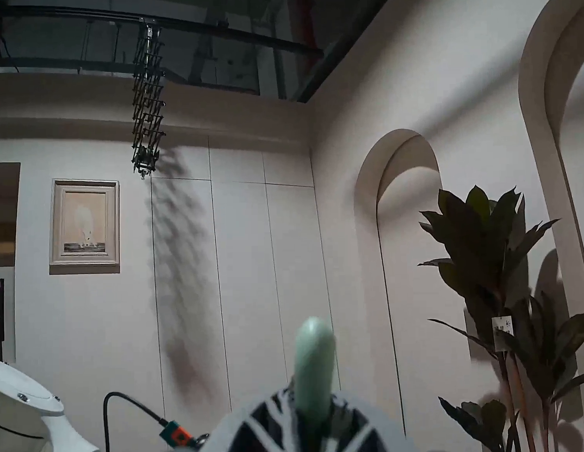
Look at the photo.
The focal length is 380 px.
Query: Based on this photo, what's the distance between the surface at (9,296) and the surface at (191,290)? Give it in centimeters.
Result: My estimate is 109.0 cm.
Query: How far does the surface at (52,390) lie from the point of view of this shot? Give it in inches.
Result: Somewhere near 73.8 in.
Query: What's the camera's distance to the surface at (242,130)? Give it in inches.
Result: I'd say 114.2 in.
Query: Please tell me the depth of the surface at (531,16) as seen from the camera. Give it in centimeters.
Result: Approximately 140.0 cm.
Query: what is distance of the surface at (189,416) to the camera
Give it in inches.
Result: The depth is 81.8 in.
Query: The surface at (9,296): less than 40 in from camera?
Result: No
